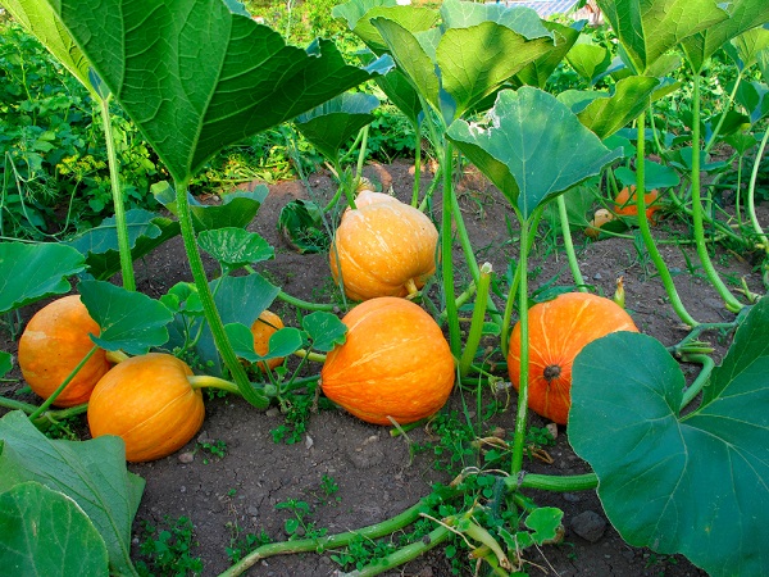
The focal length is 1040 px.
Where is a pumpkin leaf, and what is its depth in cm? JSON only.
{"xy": [532, 148], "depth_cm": 146.4}
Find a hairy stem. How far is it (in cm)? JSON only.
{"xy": [210, 304], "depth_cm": 146.5}
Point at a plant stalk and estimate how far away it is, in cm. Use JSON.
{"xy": [523, 349], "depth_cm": 146.2}
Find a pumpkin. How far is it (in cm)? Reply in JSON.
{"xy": [390, 363], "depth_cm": 159.2}
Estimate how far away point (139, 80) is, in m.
1.287
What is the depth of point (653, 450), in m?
1.277
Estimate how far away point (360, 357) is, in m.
1.606
